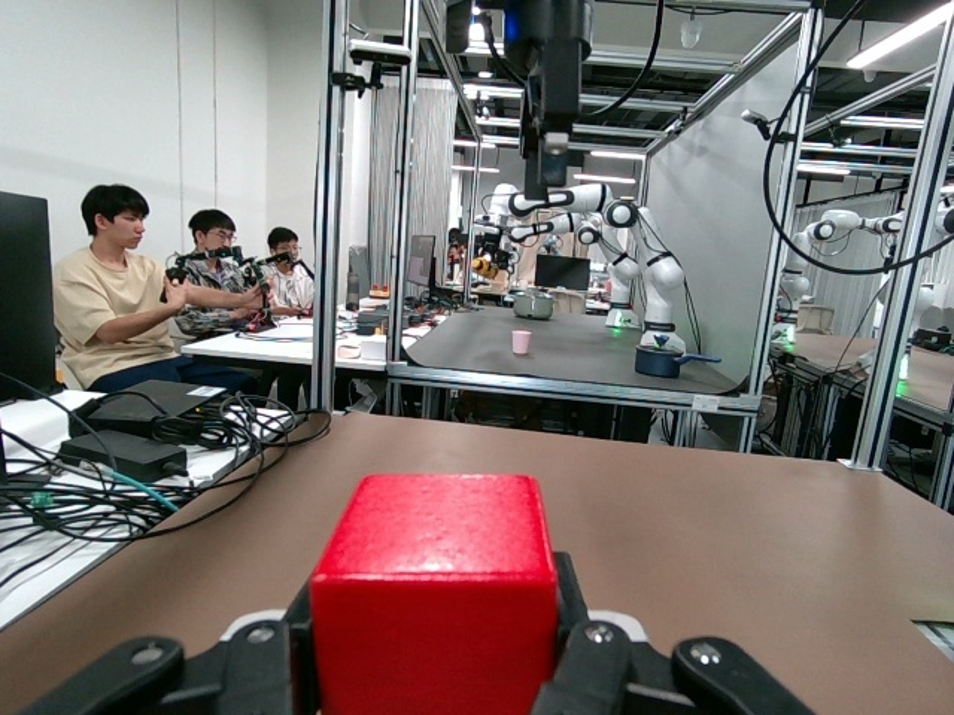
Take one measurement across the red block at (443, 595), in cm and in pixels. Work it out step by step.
Real span ≈ 5.1 cm
Edges: (312, 595), (556, 595)
Span in pixels = 556 - 312 = 244 px
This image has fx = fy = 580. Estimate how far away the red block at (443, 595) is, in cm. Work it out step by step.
Depth = focal length · real span / span in pixels = 580 · 5.1 / 244 = 12.1 cm
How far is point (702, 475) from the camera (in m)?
1.118
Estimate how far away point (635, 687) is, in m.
0.102
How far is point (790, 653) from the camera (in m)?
0.595
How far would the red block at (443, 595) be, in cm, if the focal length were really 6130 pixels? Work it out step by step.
Depth = focal length · real span / span in pixels = 6130 · 5.1 / 244 = 128.1 cm
